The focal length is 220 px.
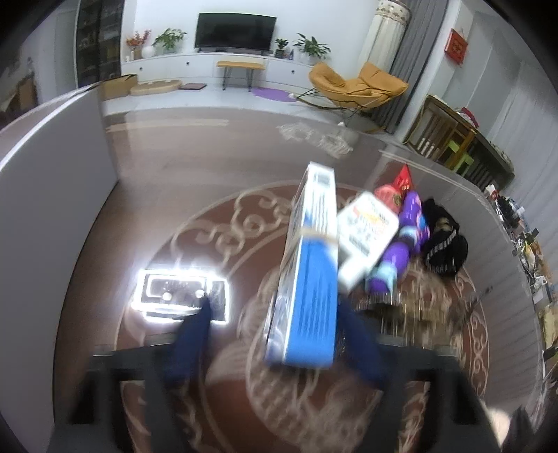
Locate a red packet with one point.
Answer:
[398, 188]

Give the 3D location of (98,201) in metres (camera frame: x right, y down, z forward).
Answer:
(-0.144, -0.033, 0.132)

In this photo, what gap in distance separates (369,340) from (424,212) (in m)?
0.175

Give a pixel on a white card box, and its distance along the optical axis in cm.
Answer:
(366,237), 15.4 cm

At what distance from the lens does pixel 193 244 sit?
0.141m

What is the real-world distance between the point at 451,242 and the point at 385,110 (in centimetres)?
248.9

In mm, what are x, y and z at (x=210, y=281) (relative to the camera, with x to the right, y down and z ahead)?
(-39, 25, 129)

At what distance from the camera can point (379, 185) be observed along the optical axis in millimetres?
238

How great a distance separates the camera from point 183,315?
0.112m

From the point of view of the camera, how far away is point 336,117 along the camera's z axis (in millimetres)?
1805

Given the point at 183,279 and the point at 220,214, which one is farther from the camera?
the point at 220,214

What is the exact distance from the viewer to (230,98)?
1.629 m

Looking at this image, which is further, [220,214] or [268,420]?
[220,214]

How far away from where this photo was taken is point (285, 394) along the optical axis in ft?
0.317

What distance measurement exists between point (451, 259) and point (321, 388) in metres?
0.167

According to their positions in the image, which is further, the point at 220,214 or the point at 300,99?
the point at 300,99

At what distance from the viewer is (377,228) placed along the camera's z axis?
16.3cm

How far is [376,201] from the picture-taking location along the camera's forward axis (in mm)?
183

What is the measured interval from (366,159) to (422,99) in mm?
2319

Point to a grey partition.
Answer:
[52, 167]
